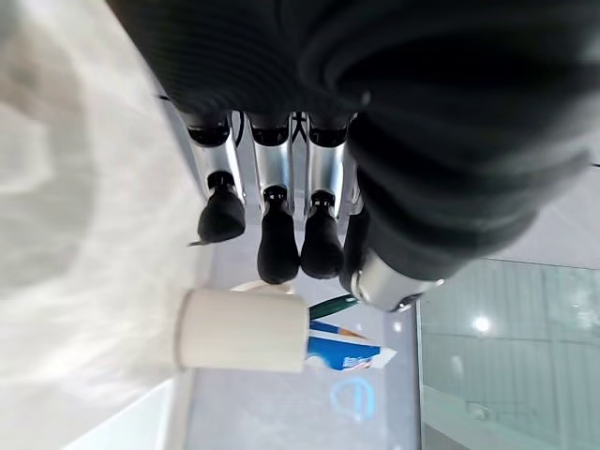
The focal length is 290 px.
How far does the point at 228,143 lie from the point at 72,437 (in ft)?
0.587

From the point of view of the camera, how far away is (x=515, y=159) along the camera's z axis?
0.050m

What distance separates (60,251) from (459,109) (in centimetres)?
15.6

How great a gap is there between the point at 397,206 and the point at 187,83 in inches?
2.25

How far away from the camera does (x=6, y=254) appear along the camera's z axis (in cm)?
10.0

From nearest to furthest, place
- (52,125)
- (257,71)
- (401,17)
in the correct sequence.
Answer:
(401,17) < (257,71) < (52,125)

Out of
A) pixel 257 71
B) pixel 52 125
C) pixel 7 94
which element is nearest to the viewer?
pixel 257 71

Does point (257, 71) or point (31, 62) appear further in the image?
point (31, 62)

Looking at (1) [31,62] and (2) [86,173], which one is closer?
(1) [31,62]

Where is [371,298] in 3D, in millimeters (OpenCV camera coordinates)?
(28, 22, 119)

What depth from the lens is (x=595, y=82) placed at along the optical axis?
43mm

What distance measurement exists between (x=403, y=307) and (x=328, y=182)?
0.218 feet

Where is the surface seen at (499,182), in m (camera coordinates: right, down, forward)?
(0.036, -0.011, 0.053)

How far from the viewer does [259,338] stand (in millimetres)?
313

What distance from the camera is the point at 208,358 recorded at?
12.31 inches

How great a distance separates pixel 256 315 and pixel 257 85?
0.280 meters

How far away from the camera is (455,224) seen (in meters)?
0.065

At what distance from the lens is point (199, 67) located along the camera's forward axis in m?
0.062

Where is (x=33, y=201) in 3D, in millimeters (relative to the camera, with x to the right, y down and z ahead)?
(-101, -16, 108)

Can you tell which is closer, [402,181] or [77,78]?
[402,181]

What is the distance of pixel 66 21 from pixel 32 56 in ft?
0.076

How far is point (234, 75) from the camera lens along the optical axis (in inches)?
2.54

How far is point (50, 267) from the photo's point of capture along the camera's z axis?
0.122 metres
